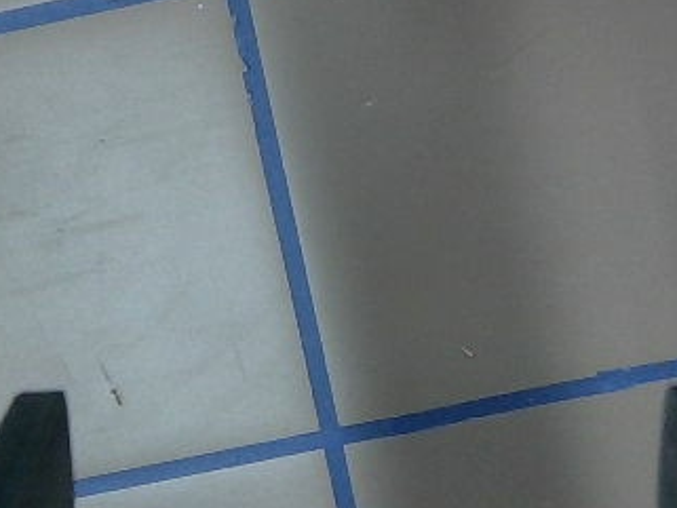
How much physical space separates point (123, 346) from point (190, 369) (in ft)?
0.117

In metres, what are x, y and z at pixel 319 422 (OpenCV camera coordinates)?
(-0.010, 0.085, 0.509)

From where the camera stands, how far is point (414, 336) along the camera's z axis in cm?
49.8

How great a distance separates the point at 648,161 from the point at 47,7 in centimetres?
29.5

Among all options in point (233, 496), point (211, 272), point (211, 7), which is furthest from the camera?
point (233, 496)

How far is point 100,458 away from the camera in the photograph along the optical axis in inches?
20.05

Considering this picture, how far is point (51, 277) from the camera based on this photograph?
482 millimetres

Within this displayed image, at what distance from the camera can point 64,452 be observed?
140mm

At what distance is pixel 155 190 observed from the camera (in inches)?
18.62

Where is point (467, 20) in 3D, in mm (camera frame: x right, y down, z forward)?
(60, -109, 457)

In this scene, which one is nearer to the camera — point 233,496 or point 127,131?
point 127,131

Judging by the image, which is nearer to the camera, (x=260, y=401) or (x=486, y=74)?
(x=486, y=74)

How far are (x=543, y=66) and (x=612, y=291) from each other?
11.8cm

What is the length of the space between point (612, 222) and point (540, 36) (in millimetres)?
98

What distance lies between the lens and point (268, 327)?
494mm

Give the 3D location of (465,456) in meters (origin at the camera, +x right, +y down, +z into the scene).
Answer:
(0.064, 0.102, 0.517)

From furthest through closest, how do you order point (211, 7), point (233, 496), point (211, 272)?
1. point (233, 496)
2. point (211, 272)
3. point (211, 7)

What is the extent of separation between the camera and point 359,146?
0.471 m

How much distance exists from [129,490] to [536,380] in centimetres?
21.5

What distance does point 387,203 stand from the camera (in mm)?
479

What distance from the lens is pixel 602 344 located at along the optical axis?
1.651ft

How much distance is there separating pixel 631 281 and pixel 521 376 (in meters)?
0.072
